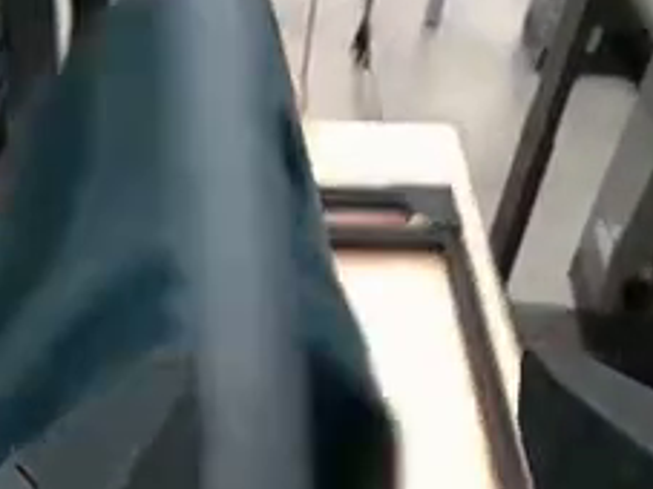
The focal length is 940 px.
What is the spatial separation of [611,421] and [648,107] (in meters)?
1.468

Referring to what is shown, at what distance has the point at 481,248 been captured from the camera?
0.851m

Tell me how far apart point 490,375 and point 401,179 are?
9.66 inches

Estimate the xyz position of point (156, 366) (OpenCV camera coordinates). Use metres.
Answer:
(-0.017, 0.012, 0.095)

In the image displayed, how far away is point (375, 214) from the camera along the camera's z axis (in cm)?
87.5

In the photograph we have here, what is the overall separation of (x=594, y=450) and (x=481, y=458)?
0.639 metres

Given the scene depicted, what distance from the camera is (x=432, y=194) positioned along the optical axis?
895 mm

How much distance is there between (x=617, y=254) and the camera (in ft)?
5.194

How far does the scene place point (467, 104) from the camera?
7.817 feet

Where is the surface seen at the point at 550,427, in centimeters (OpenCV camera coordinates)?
(2.3, 1.9, 9.9)

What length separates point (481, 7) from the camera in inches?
108.46

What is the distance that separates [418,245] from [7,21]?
1.330 ft

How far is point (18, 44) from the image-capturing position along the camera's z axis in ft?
2.158

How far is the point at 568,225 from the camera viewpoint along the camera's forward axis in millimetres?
1953

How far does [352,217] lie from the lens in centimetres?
86.9

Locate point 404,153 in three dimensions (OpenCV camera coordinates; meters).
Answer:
(0.078, -0.093, 0.955)

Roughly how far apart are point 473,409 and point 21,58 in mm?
434

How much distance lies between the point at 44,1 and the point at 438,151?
0.453 metres
